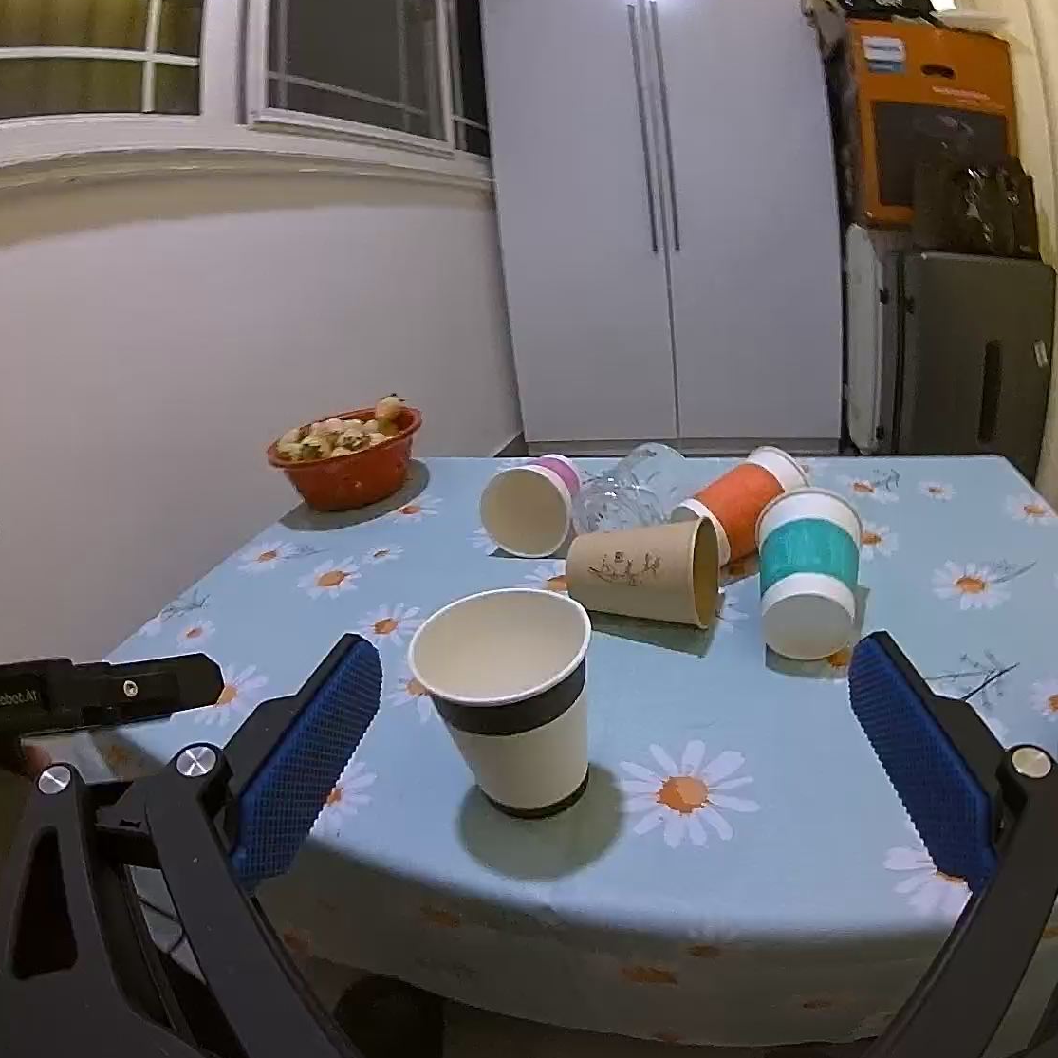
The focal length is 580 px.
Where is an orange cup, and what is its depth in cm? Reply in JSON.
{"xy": [731, 503], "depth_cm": 41.0}
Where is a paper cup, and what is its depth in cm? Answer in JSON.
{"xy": [499, 661], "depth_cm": 24.7}
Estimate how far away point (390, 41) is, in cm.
110.6
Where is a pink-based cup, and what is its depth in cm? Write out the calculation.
Location: (525, 503)
Edge pixels: (515, 555), (539, 459)
Size in pixels = sqrt((539 - 515)^2 + (555 - 459)^2) = 99 px
Actual size: about 8.3 cm
Distance from the camera = focal length * actual size / size in pixels = 580 * 8.3 / 99 = 48.6 cm
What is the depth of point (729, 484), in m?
0.425
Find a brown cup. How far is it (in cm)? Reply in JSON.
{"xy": [646, 571], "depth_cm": 34.6}
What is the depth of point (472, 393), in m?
1.620
